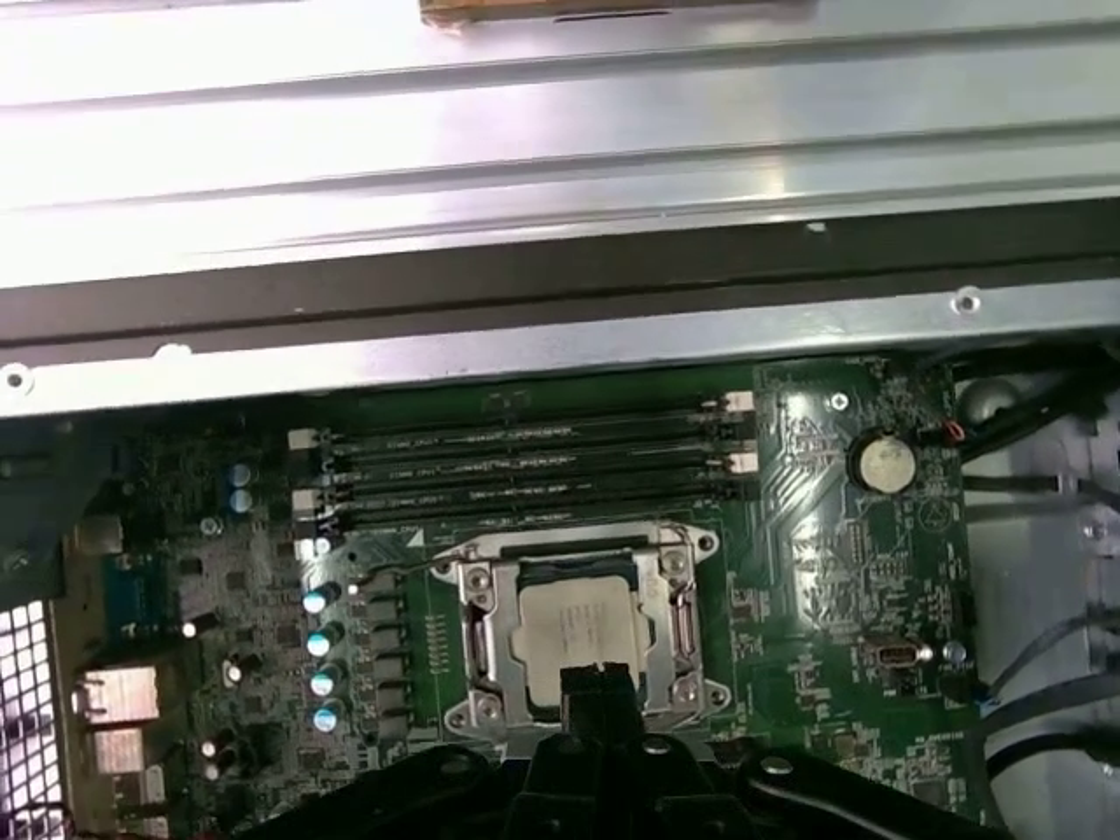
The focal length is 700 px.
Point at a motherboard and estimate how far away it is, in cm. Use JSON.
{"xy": [356, 581], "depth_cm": 24.7}
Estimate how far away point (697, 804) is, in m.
0.095
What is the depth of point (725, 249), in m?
0.098
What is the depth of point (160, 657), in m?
0.225
